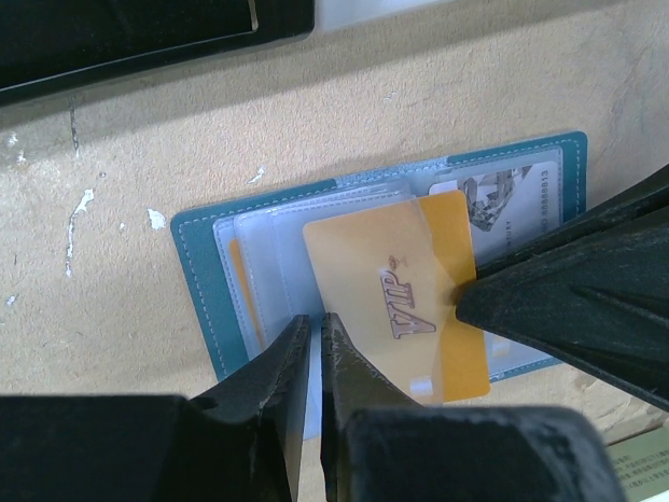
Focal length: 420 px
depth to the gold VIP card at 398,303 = 14.8 cm.
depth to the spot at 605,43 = 16.2 cm.
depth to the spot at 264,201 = 14.5 cm.
